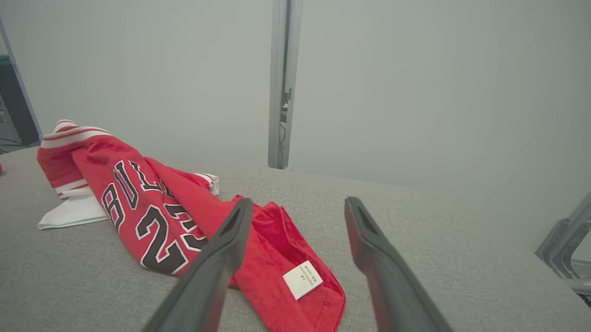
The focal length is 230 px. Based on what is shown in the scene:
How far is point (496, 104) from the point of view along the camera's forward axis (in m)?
0.609

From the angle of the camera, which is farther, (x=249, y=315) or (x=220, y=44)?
(x=220, y=44)

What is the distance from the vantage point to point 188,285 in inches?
2.39

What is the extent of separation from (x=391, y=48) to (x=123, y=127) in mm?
921

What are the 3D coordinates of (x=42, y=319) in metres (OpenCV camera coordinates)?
(-0.206, 0.126, 0.173)

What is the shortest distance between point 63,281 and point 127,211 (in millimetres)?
80

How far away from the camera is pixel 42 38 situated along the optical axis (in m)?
0.715

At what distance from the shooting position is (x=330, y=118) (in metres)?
0.709

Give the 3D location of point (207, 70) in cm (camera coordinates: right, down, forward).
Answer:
(-26.1, -29.0, 69.1)

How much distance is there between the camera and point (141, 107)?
0.775 metres

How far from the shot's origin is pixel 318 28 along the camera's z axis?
0.613 meters

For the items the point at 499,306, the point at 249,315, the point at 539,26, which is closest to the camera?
the point at 249,315

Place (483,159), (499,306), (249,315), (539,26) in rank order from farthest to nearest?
(483,159), (539,26), (499,306), (249,315)

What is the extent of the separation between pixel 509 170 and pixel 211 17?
0.982m

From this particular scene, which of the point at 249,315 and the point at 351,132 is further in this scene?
the point at 351,132

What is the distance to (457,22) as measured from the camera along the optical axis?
1.813ft

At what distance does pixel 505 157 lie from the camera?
65.9cm

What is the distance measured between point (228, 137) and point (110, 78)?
0.439 metres

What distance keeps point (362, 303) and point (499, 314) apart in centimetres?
14.2

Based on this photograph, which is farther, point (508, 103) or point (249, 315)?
point (508, 103)

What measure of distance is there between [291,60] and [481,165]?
25.75 inches

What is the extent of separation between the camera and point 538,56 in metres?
0.546

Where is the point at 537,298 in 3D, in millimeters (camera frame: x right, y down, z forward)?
(271, 147, 237)
